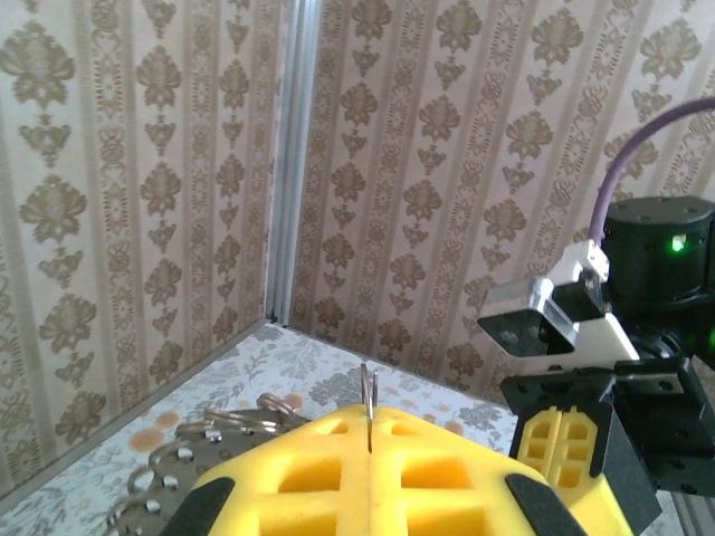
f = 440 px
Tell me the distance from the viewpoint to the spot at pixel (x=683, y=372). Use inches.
Approx. 8.3 in.
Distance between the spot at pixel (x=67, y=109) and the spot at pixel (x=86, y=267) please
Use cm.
Approx. 17.3 cm.
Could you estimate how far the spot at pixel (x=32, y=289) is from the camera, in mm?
Approx. 447 mm.
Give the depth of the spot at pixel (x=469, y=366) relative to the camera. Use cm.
Approx. 81.0 cm.
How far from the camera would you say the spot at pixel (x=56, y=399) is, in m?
Approx. 0.508 m.
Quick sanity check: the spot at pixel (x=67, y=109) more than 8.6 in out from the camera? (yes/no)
Yes.
